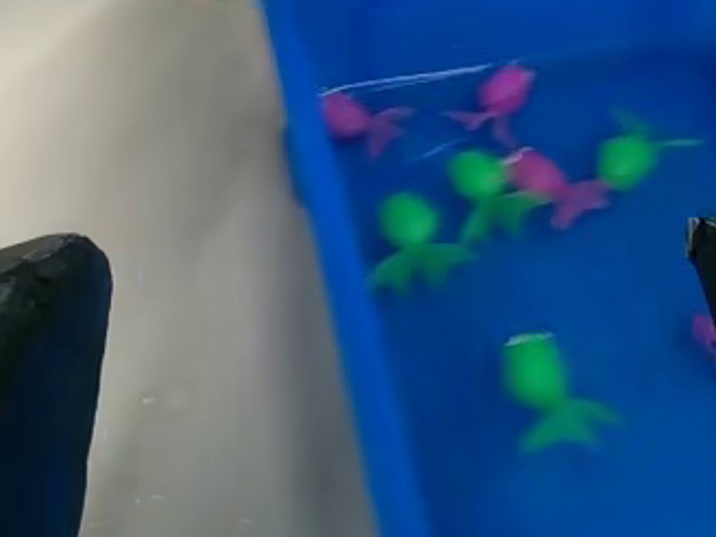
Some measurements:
In this picture, how far from the camera is the surface at (540, 153) in centimeters? Answer: 31.6 centimetres
Could you check which is nearer to the camera, the surface at (584, 459) or the surface at (379, 438)? Answer: The surface at (379, 438)
What's the camera's distance to the surface at (96, 381) in centimeters? Answer: 9.4 centimetres
is the surface at (368, 431) behind the surface at (542, 155) depth-wise Answer: No
